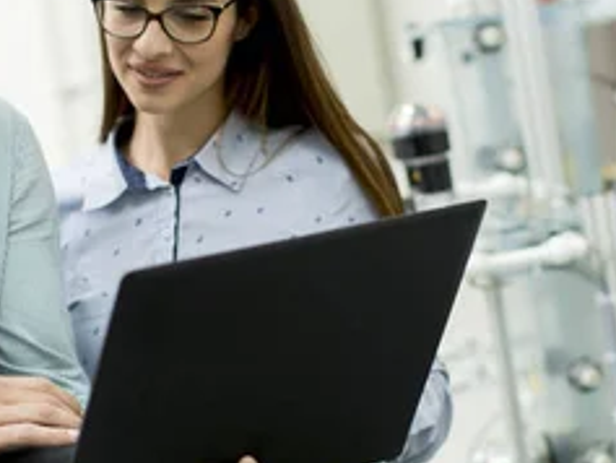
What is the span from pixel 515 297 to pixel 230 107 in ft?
4.78

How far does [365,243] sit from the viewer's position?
1.05 m

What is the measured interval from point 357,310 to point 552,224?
160cm

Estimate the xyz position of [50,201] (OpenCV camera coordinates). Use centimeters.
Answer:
(-25, -3, 142)

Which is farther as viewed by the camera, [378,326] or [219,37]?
[219,37]

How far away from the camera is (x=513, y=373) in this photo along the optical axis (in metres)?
2.62

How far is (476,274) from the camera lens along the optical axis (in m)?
2.55

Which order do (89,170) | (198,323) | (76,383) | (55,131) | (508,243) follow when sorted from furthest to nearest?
1. (55,131)
2. (508,243)
3. (89,170)
4. (76,383)
5. (198,323)

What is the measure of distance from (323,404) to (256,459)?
0.07m

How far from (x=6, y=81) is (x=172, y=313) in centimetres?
304

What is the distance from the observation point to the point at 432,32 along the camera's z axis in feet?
9.09

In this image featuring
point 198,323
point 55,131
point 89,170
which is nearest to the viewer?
point 198,323

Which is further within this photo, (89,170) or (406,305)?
(89,170)

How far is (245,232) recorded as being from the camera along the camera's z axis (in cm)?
150

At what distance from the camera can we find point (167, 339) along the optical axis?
97 cm

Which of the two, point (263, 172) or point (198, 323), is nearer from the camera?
point (198, 323)

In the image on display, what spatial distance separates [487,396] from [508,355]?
4.99 ft

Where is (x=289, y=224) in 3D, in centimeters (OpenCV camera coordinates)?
(-2, -1, 150)

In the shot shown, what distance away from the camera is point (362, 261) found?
106 centimetres

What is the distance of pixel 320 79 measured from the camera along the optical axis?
156cm

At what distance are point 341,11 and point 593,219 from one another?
1739mm

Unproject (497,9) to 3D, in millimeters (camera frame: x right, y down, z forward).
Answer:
(358, -419, 2753)

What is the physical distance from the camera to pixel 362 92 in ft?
13.3
